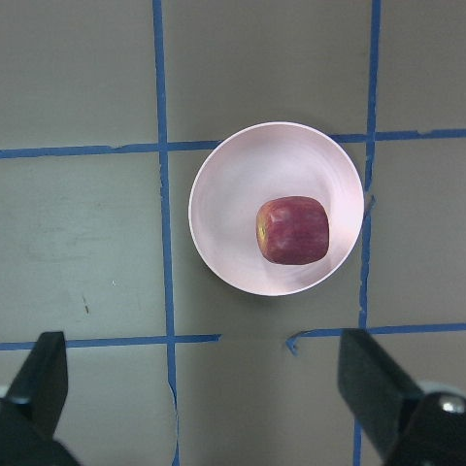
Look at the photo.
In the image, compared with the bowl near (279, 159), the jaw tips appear lower.
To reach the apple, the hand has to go right.
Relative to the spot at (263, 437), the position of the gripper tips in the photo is higher.
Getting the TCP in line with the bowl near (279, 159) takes 4 inches to the right and 2 inches up.
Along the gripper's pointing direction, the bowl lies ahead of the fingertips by 15 inches.
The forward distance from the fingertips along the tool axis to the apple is 12 inches.
